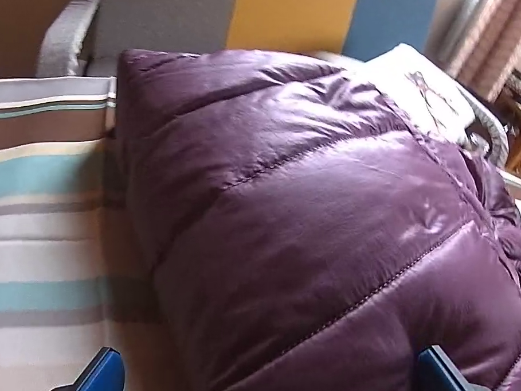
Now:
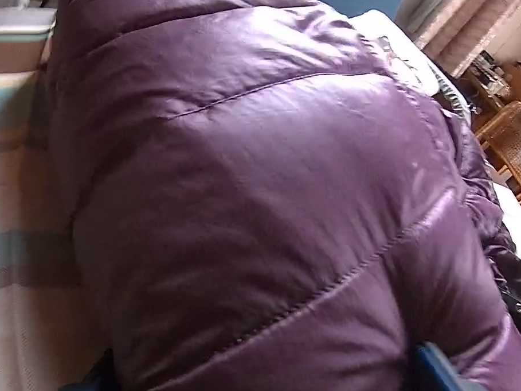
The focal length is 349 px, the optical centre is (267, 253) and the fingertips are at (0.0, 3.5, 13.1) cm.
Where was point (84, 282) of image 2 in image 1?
[165, 320]
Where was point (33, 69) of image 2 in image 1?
[100, 137]
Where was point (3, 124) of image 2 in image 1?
[80, 186]
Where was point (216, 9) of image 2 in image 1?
[254, 88]
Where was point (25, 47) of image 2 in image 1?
[88, 115]
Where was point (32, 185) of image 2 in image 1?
[113, 240]
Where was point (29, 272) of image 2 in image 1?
[116, 310]
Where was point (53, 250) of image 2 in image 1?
[137, 293]
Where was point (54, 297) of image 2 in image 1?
[139, 330]
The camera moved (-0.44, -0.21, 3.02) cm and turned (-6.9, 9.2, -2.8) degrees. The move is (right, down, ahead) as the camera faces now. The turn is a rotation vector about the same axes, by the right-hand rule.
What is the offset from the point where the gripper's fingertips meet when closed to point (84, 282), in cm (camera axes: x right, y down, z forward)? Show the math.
Match in image 1: (165, 320)
Lens distortion: too large to triangulate
Depth by eye ≈ 12.2 cm
Right of the camera ≈ -7.1 cm
Down from the camera ≈ 1.1 cm
From the fingertips = (right, down, depth) − fingertips = (-7.1, 1.1, 12.2) − (0.0, 3.5, 13.1) = (-7.1, -2.4, -0.9) cm
Between the fingers? no
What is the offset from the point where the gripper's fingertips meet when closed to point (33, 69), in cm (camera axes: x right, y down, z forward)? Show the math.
Match in image 1: (100, 137)
Lens distortion: too large to triangulate
Depth by eye ≈ 16.4 cm
Right of the camera ≈ -15.1 cm
Down from the camera ≈ -11.8 cm
From the fingertips = (right, down, depth) − fingertips = (-15.1, -11.8, 16.4) − (0.0, 3.5, 13.1) = (-15.1, -15.3, 3.3) cm
Between the fingers? no
